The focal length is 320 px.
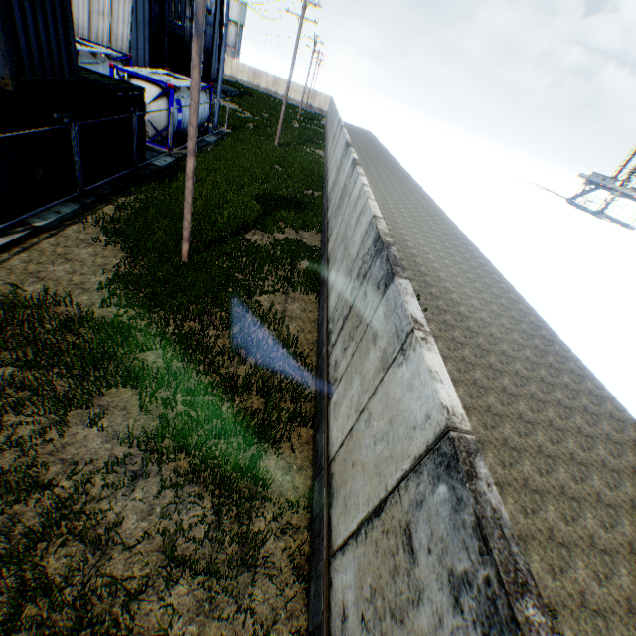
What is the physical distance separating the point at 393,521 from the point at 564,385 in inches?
446

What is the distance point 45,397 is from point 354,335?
5.21 m

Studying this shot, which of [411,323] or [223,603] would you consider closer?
[411,323]

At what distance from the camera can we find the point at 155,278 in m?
8.46

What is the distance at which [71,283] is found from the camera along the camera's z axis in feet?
25.3

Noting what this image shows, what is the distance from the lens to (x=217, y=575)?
431 centimetres

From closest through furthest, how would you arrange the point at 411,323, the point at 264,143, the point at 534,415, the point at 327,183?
the point at 411,323, the point at 534,415, the point at 327,183, the point at 264,143

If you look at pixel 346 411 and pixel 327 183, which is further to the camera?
pixel 327 183

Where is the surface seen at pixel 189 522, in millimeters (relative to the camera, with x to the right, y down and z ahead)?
(-1897, 3010, 4688)

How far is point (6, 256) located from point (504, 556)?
10899 mm

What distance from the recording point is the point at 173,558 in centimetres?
424

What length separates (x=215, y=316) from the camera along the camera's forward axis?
8.12 meters

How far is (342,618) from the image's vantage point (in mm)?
3312

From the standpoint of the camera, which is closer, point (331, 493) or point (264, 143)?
point (331, 493)

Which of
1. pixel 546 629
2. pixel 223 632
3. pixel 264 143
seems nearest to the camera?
pixel 546 629

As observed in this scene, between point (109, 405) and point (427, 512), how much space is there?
5597 millimetres

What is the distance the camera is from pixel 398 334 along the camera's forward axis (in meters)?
3.74

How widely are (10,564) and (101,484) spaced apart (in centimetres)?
114

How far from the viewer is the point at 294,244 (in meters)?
13.1

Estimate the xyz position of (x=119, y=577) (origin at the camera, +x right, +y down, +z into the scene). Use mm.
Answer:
(-2501, 3278, 4012)

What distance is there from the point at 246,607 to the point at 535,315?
1631cm

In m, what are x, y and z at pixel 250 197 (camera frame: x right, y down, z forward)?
(-3.06, -5.51, 14.52)

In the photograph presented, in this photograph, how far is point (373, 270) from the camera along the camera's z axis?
5.40 m
